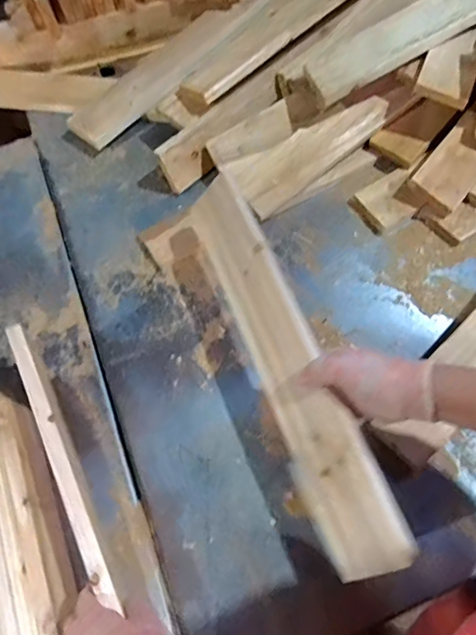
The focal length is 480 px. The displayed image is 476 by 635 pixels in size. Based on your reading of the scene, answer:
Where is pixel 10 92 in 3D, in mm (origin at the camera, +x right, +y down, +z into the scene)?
(-450, -446, 951)

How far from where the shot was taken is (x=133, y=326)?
72.2 centimetres

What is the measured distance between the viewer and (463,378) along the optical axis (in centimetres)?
47.3

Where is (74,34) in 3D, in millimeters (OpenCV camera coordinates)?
(-336, -580, 983)

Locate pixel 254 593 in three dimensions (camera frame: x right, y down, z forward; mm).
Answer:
(19, 323, 561)

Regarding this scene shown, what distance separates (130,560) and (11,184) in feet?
2.200

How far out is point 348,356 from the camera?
497mm

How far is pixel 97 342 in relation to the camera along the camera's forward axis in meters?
0.720

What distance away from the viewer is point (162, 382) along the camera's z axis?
682 mm

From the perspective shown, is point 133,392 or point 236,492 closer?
point 236,492

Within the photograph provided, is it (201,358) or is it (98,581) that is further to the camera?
(201,358)

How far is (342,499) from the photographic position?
0.502 meters

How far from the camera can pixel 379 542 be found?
473mm

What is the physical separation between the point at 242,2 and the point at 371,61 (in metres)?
0.403

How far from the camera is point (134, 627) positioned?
431 mm

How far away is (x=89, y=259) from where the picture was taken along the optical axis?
0.784 m

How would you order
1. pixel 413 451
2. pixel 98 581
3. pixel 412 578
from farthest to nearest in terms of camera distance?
pixel 413 451, pixel 412 578, pixel 98 581

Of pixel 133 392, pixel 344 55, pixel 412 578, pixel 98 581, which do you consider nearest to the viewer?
pixel 98 581

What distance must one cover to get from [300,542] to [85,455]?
0.302 m

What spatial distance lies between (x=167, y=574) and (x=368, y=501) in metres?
0.264

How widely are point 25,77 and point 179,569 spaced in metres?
0.933

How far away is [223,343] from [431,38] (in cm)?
57.0

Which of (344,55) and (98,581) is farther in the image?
(344,55)
